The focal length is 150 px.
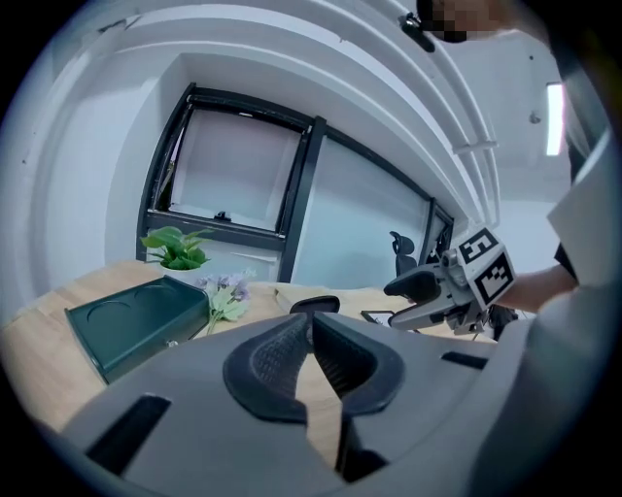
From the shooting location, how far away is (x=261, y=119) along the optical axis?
73.7 centimetres

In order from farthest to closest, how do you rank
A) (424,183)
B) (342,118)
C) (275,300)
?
1. (424,183)
2. (342,118)
3. (275,300)

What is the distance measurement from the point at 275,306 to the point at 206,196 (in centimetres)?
88.9

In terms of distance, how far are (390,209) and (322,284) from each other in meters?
0.99

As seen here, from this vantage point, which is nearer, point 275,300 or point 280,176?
point 275,300

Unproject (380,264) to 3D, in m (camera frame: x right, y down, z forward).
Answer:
(0.714, 0.204, 1.374)

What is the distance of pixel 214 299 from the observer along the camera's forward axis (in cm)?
28.3

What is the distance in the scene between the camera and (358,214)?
1182mm

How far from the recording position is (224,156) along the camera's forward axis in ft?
2.68

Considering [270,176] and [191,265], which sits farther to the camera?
[270,176]

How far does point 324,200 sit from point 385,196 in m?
0.68

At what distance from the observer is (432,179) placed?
45.76 inches

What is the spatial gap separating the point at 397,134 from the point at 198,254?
4.404 ft

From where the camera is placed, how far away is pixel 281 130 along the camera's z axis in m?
0.88

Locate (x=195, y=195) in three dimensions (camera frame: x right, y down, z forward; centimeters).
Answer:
(-76.9, -33.1, 81.6)

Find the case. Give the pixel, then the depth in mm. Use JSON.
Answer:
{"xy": [316, 305], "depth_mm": 368}

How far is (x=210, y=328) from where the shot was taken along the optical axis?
25.8 centimetres

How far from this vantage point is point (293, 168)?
93.3 centimetres
